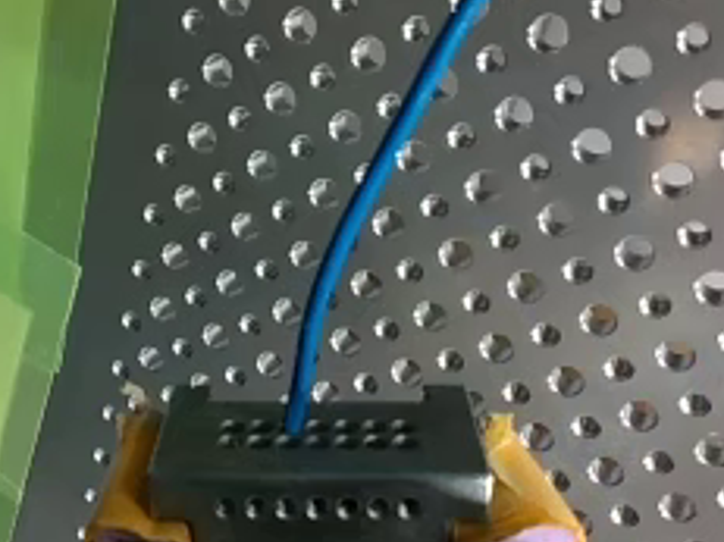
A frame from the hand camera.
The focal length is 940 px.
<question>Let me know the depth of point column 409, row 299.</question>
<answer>roughly 10.4 in</answer>
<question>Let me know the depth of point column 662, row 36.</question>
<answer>roughly 8.6 in</answer>
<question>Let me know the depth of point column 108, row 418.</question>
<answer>roughly 12.7 in</answer>
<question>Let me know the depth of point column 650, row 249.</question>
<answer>roughly 9.3 in</answer>
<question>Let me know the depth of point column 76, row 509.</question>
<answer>roughly 13.7 in</answer>
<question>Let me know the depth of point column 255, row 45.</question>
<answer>roughly 10.0 in</answer>
